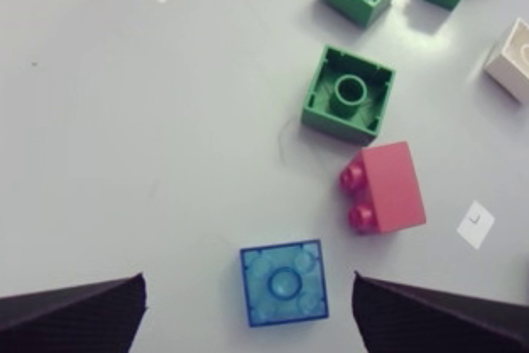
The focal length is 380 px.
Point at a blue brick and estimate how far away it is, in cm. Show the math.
Position in the image: (281, 266)
Opposite edges: (243, 288), (324, 278)
Size in the image = √((324 − 243)² + (288 − 278)²) = 82 px
Actual size ≈ 3.1 cm
Distance from the camera = focal length × actual size ÷ size in the image = 380 × 3.1 ÷ 82 = 14.4 cm
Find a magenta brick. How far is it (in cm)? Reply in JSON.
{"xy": [377, 179], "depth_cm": 13.2}
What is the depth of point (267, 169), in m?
0.167
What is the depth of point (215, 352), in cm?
15.8
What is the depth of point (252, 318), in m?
0.141
